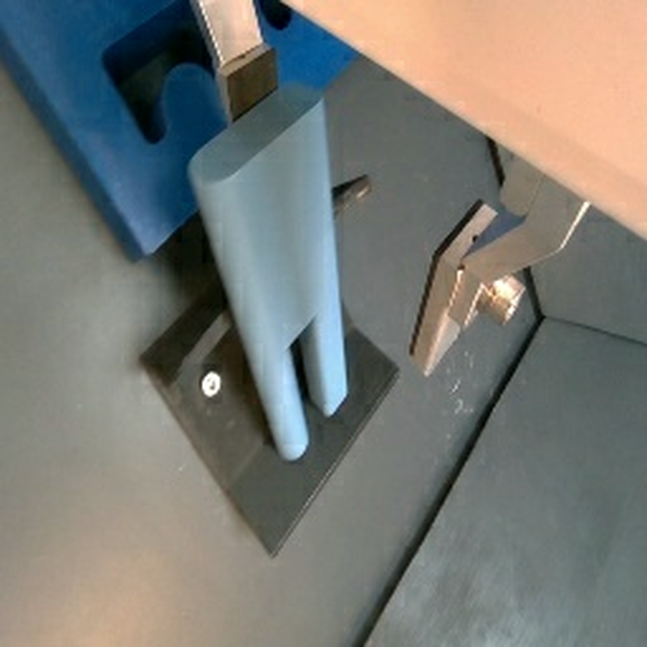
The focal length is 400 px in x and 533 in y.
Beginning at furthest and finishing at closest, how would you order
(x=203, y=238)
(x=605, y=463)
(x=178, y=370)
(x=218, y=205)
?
(x=605, y=463) > (x=203, y=238) > (x=178, y=370) > (x=218, y=205)

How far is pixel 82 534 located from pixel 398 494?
22.3cm

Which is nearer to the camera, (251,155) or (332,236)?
(251,155)

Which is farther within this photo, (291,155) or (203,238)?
(203,238)

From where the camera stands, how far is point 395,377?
0.263 meters

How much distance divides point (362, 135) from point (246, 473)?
0.194 meters

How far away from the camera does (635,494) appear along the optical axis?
34.3cm

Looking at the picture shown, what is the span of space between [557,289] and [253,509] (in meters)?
0.349

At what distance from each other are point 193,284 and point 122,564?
0.120 meters

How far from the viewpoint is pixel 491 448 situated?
0.353 metres

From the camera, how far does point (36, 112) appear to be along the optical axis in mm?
172

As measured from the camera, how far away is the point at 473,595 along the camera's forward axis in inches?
12.06

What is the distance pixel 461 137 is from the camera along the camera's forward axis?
13.68 inches

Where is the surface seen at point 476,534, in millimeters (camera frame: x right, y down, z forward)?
(133, 131, 324)

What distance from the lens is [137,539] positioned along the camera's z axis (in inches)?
8.37

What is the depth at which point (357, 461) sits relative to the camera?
295 millimetres

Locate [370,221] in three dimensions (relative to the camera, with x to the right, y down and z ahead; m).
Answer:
(0.040, -0.057, 0.294)

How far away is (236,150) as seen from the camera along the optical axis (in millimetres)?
130

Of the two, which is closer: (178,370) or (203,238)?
(178,370)

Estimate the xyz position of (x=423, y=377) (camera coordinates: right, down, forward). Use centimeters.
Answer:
(9.0, 3.4, 33.0)

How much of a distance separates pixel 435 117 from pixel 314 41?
6.35 inches

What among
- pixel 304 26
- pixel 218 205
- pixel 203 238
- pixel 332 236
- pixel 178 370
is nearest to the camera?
pixel 218 205

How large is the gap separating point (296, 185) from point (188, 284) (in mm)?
103
